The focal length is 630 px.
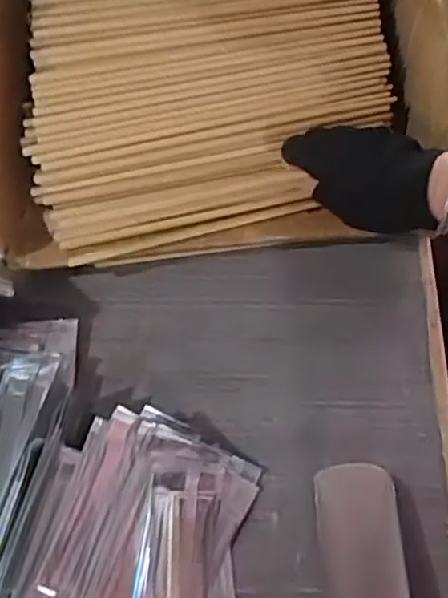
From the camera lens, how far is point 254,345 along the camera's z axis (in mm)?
518

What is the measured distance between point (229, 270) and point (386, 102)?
0.20 m

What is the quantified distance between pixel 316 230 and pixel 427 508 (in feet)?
0.73

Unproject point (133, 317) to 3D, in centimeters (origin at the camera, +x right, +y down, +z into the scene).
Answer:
(-7.1, 1.2, 53.4)

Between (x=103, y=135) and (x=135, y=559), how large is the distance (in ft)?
1.00

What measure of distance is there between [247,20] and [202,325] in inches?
10.24

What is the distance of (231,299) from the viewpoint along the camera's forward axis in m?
0.54

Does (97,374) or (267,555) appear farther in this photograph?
(97,374)

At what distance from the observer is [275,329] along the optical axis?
0.52 m

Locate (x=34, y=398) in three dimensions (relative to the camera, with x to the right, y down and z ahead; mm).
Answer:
(-130, 66, 487)

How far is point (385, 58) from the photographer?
51.2cm

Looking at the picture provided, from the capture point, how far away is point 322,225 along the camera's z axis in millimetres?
528

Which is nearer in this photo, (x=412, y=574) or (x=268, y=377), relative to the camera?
(x=412, y=574)

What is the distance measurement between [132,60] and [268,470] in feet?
1.10

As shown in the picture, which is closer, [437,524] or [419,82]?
[437,524]

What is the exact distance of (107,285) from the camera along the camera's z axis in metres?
0.55

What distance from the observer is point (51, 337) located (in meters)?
0.52

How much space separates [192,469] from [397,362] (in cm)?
17.4

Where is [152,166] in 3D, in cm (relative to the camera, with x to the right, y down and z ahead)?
(-5.8, -11.0, 52.4)

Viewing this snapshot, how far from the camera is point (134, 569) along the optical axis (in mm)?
442

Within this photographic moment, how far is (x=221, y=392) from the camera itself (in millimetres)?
505
